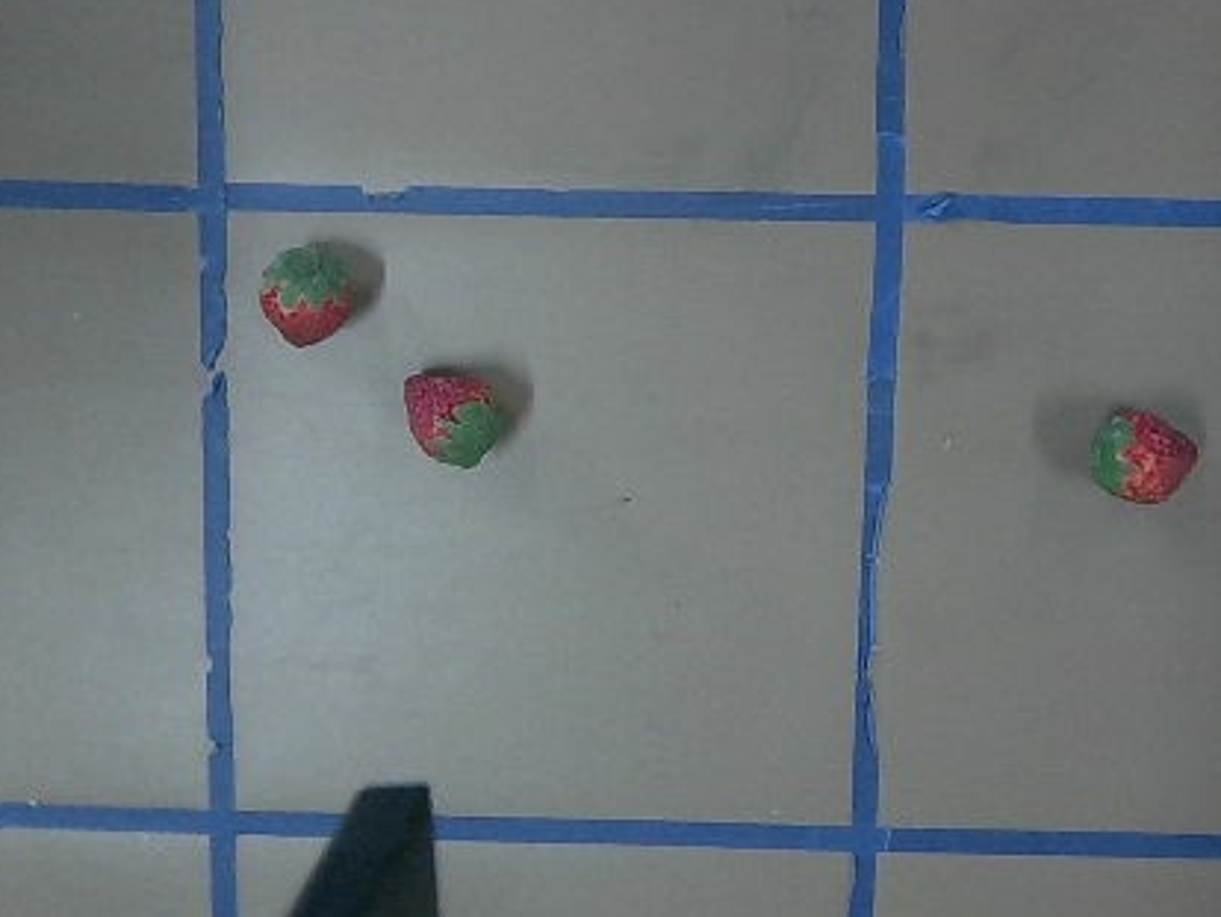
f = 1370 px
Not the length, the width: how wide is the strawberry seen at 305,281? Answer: Roughly 31 millimetres.
